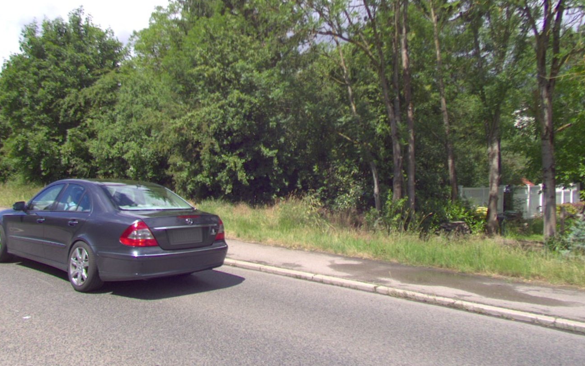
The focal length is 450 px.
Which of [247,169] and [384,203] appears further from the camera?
[247,169]

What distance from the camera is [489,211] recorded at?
729 inches

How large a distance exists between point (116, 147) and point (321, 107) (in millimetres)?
10080

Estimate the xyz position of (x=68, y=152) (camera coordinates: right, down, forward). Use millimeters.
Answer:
(-11572, -1522, 22275)

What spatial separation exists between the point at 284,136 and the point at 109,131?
9969mm

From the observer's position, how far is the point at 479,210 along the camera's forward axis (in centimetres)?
1900

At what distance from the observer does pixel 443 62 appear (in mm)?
21088

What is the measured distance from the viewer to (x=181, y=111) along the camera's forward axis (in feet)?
54.9

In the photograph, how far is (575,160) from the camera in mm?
19567

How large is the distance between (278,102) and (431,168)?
845 cm

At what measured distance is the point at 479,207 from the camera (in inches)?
756

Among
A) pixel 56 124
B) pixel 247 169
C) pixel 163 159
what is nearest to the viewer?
pixel 247 169

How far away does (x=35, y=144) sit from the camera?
22.1 meters

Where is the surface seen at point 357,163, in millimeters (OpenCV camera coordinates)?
(2230, -688, 15930)

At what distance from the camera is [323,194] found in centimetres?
1699

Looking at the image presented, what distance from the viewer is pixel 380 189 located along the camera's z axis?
15.7 meters

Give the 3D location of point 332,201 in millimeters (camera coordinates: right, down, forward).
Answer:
(1405, 615, 16249)

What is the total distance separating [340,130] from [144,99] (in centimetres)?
1063

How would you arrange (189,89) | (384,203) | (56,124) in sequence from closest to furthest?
(384,203) → (189,89) → (56,124)

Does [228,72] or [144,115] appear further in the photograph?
[144,115]

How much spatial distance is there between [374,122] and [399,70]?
2086mm

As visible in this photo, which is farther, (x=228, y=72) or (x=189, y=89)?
(x=189, y=89)

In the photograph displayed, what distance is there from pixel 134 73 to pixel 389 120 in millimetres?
14603
